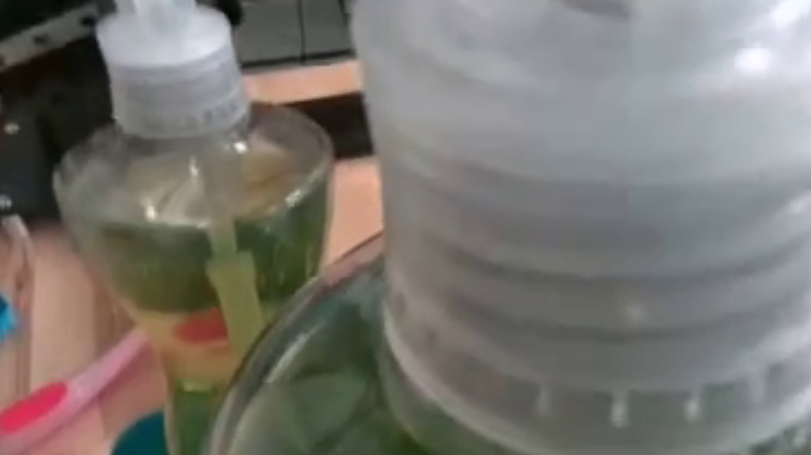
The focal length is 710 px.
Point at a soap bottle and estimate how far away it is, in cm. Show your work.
Location: (192, 185)
Edge pixels: (59, 199), (326, 214)
Apparent size = sqrt((326 - 59)^2 + (214 - 199)^2) = 267 px
Real size ≈ 5.9 cm
Distance from the camera = focal length * real size / apparent size = 710 * 5.9 / 267 = 15.7 cm
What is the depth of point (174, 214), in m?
0.154
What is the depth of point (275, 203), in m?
0.162
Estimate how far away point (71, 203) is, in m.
0.158
